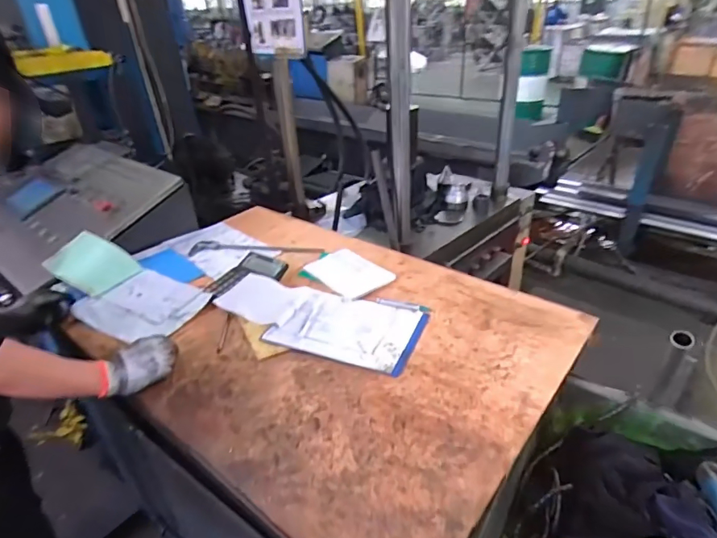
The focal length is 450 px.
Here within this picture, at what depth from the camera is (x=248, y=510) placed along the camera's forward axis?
691mm

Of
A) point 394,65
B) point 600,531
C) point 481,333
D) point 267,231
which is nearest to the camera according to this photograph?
point 600,531

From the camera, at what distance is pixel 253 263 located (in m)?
1.302

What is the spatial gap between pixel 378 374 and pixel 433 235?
1090 millimetres

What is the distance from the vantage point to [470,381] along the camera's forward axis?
870 millimetres

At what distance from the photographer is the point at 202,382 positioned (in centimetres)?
93.1

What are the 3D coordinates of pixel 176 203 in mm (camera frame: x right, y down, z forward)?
(-630, -226, 1574)

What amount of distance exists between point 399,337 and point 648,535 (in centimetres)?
53.2

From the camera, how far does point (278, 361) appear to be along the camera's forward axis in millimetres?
971

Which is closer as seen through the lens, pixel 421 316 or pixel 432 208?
pixel 421 316

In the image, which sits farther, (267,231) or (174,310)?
(267,231)

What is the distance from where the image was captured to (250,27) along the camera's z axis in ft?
4.994

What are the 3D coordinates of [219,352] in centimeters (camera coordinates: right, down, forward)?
(-31.5, 18.8, 102.8)

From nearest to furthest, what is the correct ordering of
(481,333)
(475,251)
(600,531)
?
(600,531), (481,333), (475,251)

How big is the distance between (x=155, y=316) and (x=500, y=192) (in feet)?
5.093

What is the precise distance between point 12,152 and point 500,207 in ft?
7.005

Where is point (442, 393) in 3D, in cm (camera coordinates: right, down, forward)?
(15.8, 23.2, 84.7)

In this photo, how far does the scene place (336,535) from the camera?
62.4 cm

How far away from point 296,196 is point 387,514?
1.593m

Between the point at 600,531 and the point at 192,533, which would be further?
the point at 192,533

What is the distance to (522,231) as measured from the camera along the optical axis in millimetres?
2358

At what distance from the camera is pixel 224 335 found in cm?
107.6

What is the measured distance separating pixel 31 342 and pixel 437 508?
1.149 metres
